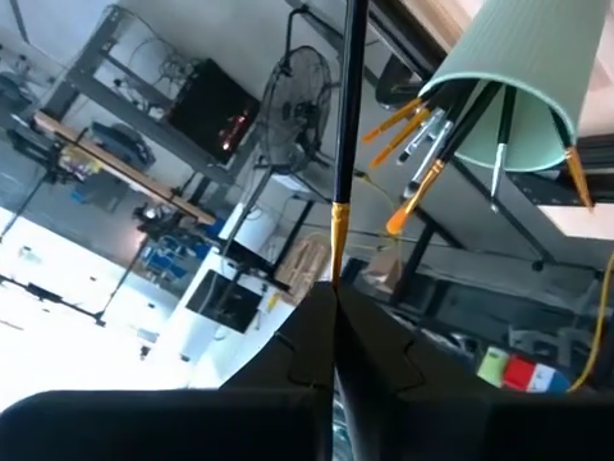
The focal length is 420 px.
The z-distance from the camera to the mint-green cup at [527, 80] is 0.2 meters.
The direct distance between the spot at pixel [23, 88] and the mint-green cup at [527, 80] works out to 5.5 meters.
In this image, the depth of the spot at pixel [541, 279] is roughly 3.0 meters.
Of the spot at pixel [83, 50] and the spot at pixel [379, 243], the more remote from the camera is the spot at pixel [379, 243].
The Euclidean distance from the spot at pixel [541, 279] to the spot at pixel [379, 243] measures 1.7 meters.
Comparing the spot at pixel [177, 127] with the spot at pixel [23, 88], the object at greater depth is the spot at pixel [23, 88].
